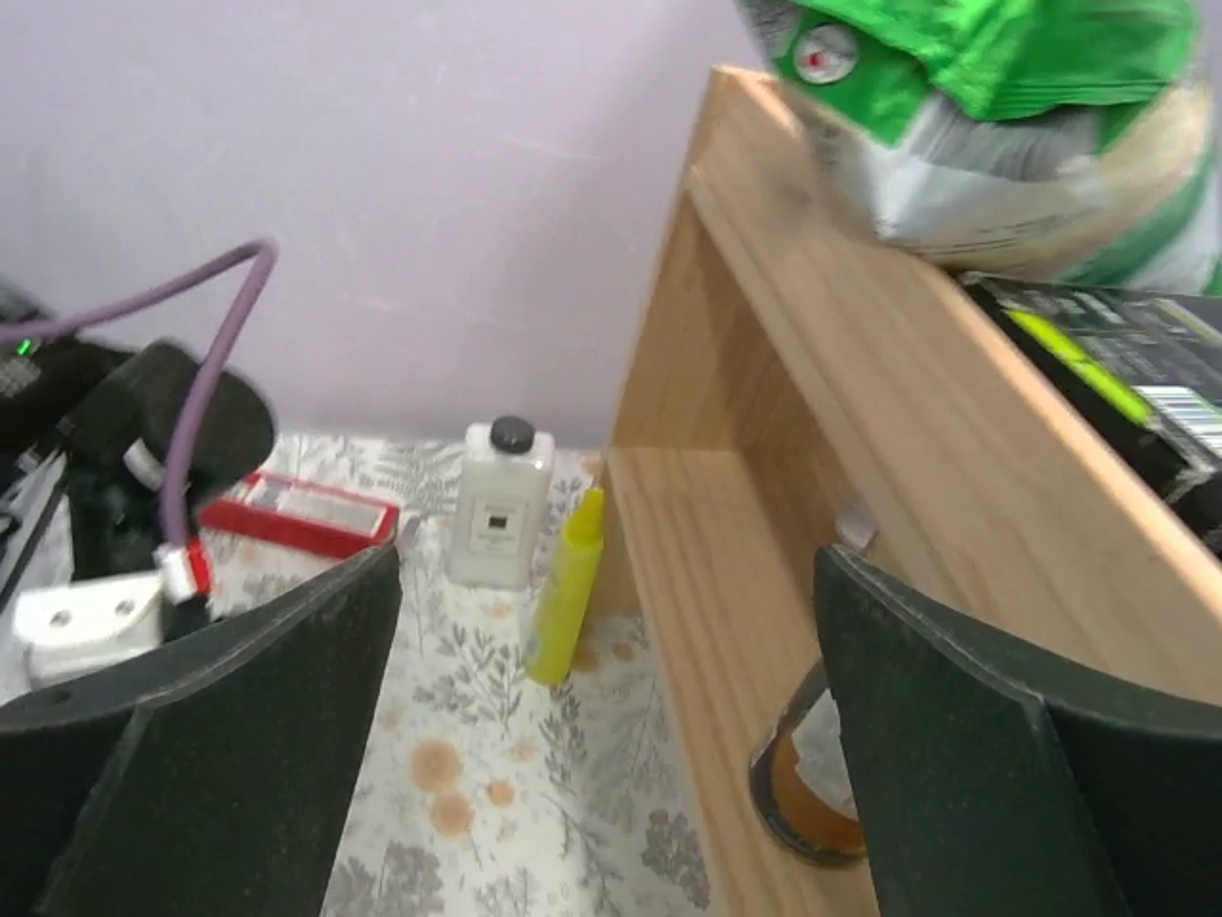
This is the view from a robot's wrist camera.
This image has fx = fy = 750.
Trimming the picture strip by strip from its top, does the yellow bottle at (x=568, y=583) survive longer than the dark cap at (x=512, y=436)? Return JSON. Answer: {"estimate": "yes"}
If objects in the photo were listed from top to bottom, which of the yellow bottle at (x=568, y=583) or the dark cap at (x=512, y=436) would come earlier? Return JSON. Answer: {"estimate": "the dark cap"}
